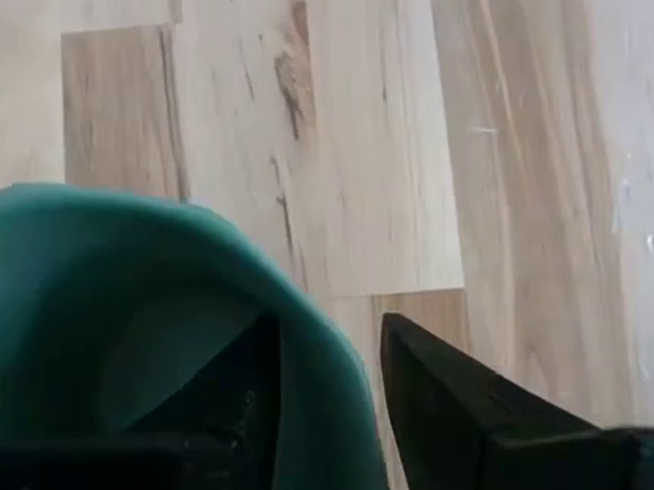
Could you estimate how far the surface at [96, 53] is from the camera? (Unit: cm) approximately 16.8 cm
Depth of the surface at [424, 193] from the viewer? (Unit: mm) approximately 169 mm
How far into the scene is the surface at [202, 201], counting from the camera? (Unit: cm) approximately 16.4 cm
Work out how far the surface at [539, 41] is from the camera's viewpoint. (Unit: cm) approximately 17.8 cm
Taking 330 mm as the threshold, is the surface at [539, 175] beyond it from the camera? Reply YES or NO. NO
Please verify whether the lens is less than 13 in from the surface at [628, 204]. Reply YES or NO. YES
